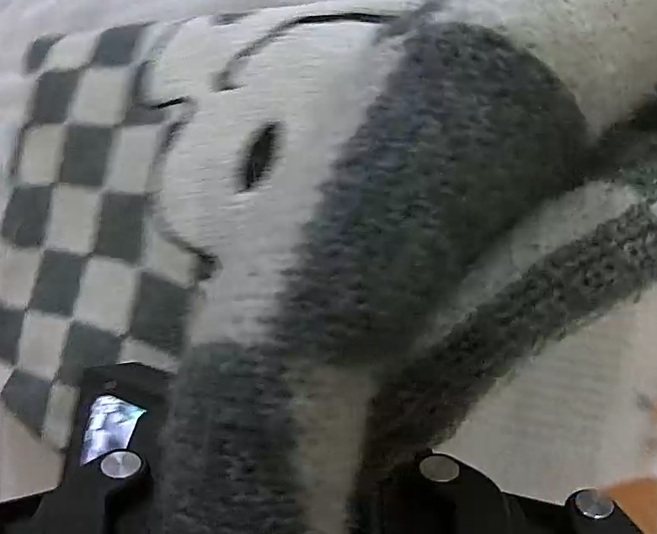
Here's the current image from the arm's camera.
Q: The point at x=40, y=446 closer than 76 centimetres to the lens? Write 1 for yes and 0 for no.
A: 1
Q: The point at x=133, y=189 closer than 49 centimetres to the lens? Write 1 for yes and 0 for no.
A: 1
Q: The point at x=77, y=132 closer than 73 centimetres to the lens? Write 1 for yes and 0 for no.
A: 1
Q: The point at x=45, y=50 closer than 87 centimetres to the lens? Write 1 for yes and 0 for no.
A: 1
